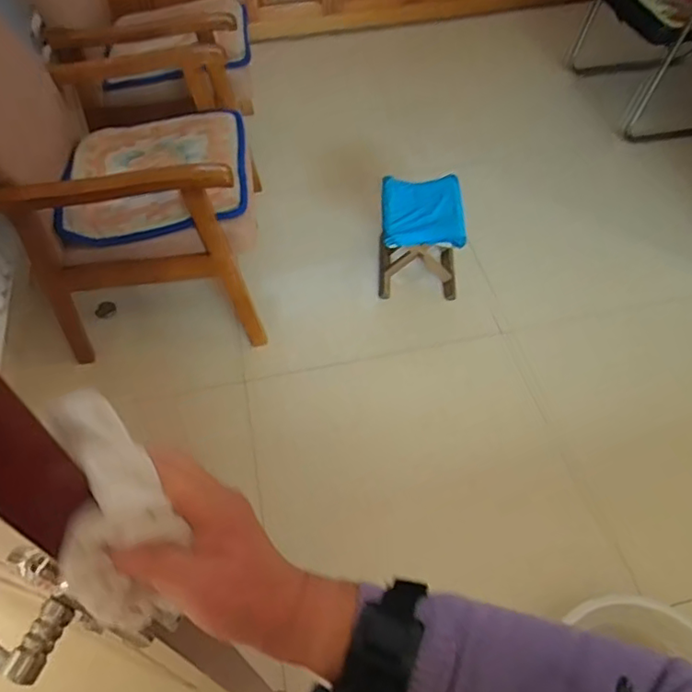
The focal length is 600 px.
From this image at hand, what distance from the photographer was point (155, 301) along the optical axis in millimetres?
1810

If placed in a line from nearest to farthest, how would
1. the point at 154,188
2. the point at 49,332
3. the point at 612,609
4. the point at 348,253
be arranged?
the point at 612,609 → the point at 154,188 → the point at 49,332 → the point at 348,253

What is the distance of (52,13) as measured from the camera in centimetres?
161.2

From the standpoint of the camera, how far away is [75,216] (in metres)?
1.377

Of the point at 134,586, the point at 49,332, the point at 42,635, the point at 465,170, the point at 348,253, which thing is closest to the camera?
the point at 134,586

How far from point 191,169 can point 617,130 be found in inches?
61.18

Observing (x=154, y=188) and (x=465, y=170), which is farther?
(x=465, y=170)

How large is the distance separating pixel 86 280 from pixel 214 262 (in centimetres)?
30.7

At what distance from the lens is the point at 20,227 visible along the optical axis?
1.323 meters

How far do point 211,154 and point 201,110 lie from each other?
207mm

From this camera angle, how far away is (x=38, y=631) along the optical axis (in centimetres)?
37.6

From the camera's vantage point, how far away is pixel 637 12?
6.152 feet

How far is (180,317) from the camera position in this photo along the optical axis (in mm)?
1821

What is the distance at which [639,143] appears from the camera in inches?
80.56

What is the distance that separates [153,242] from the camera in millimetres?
1396

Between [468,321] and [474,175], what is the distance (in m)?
0.637

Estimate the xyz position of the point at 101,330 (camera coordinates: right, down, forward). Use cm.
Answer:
(-74.4, -4.6, 181.3)

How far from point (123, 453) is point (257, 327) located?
4.504 ft

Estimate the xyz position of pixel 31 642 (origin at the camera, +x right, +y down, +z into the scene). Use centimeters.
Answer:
(-19.7, 18.6, 37.2)

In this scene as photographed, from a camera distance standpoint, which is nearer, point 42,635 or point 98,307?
point 42,635

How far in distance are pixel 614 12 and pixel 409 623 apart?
7.416 ft

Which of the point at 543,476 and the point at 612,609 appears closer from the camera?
the point at 612,609

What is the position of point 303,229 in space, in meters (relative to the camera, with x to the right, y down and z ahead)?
(-0.148, -0.402, 2.058)
